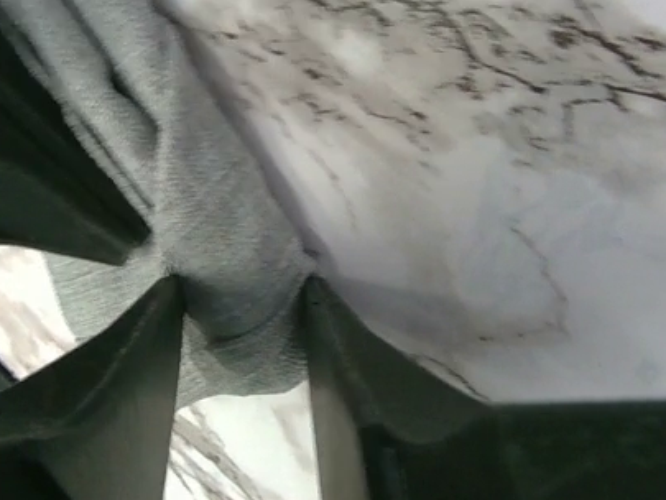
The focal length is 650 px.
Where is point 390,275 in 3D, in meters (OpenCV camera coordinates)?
(0.012, 0.005, 0.138)

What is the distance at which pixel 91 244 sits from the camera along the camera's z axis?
151mm

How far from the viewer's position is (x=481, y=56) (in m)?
0.103

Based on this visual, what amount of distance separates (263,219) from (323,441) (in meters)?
0.048

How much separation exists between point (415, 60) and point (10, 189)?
0.089 metres

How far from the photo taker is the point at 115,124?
0.134 meters

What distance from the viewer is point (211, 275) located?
0.140 meters

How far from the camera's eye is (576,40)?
0.095m

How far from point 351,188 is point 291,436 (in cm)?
9.3

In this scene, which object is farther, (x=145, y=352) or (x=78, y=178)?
(x=78, y=178)

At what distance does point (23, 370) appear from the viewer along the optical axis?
28.7cm

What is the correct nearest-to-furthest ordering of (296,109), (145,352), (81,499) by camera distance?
(81,499), (145,352), (296,109)

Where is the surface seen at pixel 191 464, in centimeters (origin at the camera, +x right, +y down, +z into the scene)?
(-5.3, 8.0, 24.1)

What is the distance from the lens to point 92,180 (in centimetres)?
14.2

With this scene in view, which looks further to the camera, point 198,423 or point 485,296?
point 198,423

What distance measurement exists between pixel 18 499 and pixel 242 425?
0.508ft

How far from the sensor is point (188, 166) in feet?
0.430

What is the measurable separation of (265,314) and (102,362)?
0.185 feet

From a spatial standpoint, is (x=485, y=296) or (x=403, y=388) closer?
(x=403, y=388)

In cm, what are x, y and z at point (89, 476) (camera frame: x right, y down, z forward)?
(-2.8, 2.6, 7.4)

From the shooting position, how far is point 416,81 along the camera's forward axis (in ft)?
0.363

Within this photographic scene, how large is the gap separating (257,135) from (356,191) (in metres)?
0.025

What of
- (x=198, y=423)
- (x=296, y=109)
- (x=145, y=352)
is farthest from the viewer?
(x=198, y=423)
